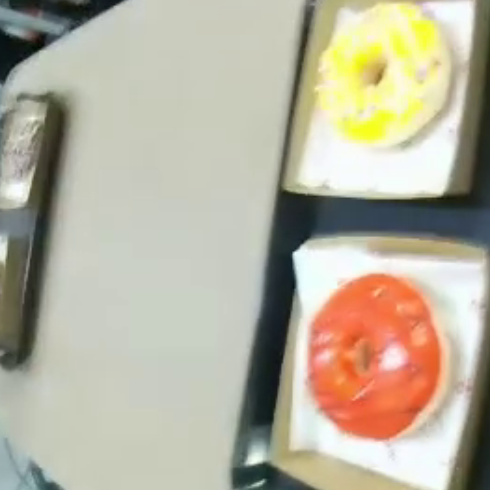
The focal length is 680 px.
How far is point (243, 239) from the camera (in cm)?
51.4
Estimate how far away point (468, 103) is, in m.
0.329
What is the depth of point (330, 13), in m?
0.406
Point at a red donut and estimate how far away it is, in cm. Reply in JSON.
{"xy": [377, 347], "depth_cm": 34.7}
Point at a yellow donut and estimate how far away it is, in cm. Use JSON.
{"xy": [388, 62], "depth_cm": 35.8}
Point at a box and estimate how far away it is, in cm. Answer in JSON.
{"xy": [431, 164], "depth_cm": 34.7}
